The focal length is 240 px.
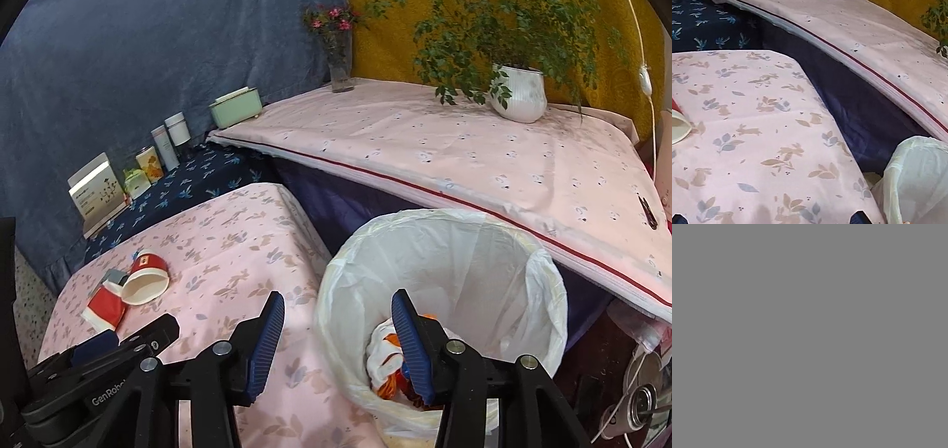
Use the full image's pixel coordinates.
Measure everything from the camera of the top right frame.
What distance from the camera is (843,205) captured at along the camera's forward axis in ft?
0.732

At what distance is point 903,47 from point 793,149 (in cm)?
49.4

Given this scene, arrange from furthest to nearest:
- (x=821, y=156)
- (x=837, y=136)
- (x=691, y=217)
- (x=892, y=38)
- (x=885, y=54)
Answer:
(x=892, y=38), (x=885, y=54), (x=837, y=136), (x=821, y=156), (x=691, y=217)

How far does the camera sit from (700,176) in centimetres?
21.0

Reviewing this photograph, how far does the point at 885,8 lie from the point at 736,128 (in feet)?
3.515

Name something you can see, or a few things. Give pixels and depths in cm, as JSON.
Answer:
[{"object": "bin", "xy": [940, 185], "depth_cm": 36.3}, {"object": "pink rabbit-print table", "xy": [767, 169], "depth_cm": 23.7}]

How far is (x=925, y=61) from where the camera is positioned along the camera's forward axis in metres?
0.582

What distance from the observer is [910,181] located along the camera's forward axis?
371 mm

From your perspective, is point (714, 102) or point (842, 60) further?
point (842, 60)

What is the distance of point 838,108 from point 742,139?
48.5 centimetres

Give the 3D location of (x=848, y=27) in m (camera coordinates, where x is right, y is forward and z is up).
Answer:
(0.109, 0.608, 0.228)

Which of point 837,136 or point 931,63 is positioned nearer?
point 837,136

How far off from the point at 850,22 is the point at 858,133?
12.98 inches

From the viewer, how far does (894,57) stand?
51.6cm

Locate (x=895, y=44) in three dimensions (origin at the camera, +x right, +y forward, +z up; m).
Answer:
(0.235, 0.598, 0.185)

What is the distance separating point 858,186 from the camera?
24.4cm

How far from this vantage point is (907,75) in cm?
41.9

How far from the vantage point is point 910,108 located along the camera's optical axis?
39.2 cm
